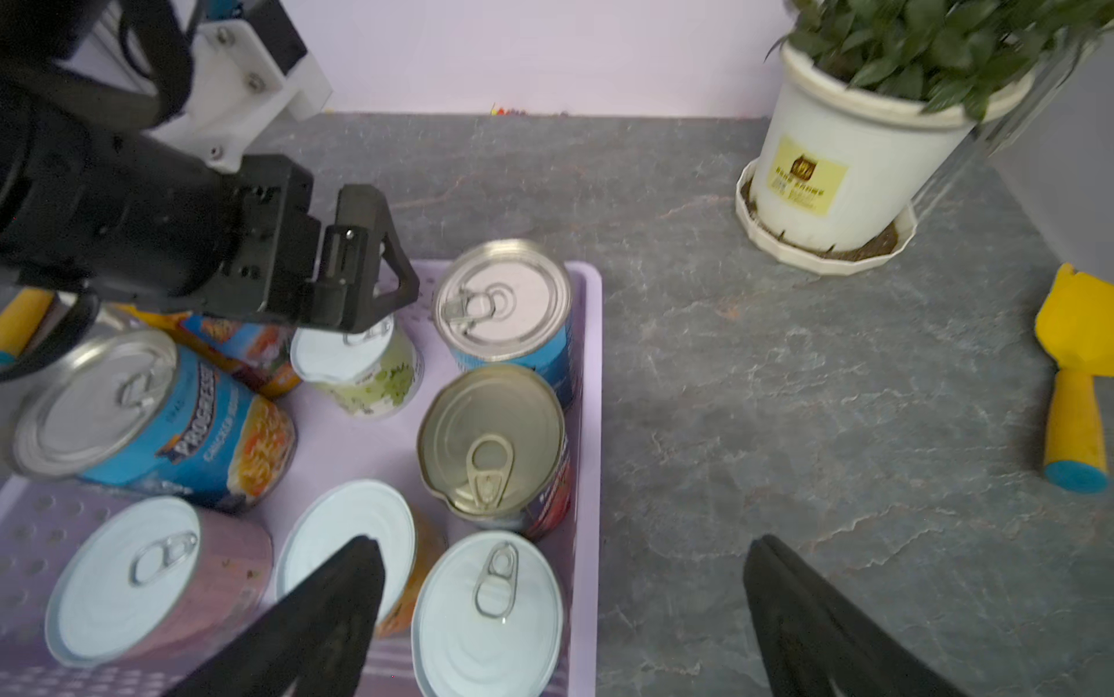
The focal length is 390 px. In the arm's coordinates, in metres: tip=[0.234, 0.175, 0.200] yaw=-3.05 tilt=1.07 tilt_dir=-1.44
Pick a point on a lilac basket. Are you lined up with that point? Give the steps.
Lilac basket: pixel (346, 446)
Spot straight below the gripper: (576, 596)
Gap right in the picture ≈ -0.183 m
Gap up in the picture ≈ 0.098 m
Picture right, in the arm's axes = (cos(yaw), sin(yaw)) = (cos(-3.05), sin(-3.05)) = (-0.996, -0.091)
Picture up, in the arm's axes = (-sin(yaw), cos(yaw)) = (0.091, -0.996)
Move = gap right × picture right + gap up × picture up = -0.183 × (-0.996, -0.091) + 0.098 × (0.091, -0.996) = (0.191, -0.081) m
Target = tip + move = (0.234, 0.175) + (0.191, -0.081) = (0.425, 0.094) m
Distance to move = √(0.191² + (-0.081)²) = 0.207 m
Lined up (within 0.02 m)? 0.207 ≥ 0.02, so no
